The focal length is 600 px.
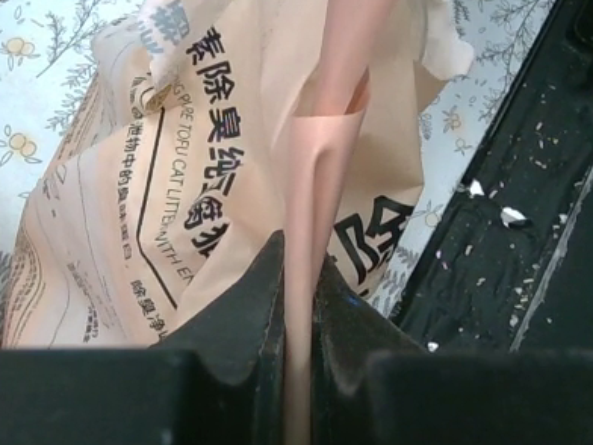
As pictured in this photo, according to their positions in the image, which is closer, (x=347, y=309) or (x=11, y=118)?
(x=347, y=309)

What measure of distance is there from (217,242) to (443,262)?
0.213m

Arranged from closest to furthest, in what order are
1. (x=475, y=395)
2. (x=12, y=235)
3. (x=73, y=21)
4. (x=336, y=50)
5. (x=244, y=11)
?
(x=475, y=395) < (x=336, y=50) < (x=244, y=11) < (x=12, y=235) < (x=73, y=21)

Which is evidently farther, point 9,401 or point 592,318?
point 592,318

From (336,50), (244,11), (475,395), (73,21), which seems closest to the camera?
(475,395)

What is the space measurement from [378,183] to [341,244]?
19 millimetres

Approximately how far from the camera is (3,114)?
33.9 cm

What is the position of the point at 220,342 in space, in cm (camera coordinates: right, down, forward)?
(-1.1, 1.7, 8.4)

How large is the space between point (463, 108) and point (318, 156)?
0.296 m

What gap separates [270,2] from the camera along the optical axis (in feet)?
0.472

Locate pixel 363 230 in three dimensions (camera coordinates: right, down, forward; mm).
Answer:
(17, 2, 154)

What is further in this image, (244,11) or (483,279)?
(483,279)

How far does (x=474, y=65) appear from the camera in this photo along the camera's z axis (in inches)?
14.50

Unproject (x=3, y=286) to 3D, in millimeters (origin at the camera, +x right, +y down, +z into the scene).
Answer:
(-156, 34, 320)

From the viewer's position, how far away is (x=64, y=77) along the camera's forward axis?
34.6 cm

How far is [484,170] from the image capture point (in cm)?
35.8

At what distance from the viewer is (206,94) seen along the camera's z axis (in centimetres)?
16.6

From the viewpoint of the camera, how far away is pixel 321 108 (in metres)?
0.091

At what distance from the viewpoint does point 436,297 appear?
1.117 feet

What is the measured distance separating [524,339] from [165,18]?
0.875ft

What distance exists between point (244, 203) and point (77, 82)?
0.235 m

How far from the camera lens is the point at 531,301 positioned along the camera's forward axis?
0.341m
